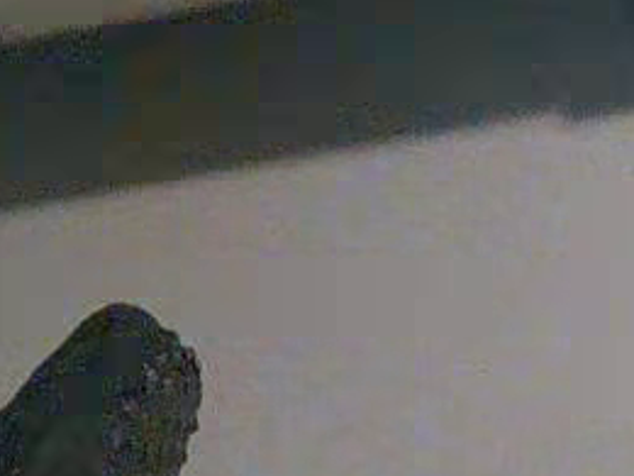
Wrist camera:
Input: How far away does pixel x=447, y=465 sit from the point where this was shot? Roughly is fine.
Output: roughly 64 centimetres
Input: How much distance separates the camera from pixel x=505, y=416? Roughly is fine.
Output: roughly 64 centimetres
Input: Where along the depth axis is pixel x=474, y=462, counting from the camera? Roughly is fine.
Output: roughly 63 centimetres
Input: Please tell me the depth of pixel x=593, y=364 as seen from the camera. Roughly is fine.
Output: roughly 64 centimetres
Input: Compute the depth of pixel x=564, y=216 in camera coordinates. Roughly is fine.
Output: roughly 66 centimetres
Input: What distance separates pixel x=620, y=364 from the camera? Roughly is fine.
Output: roughly 64 centimetres
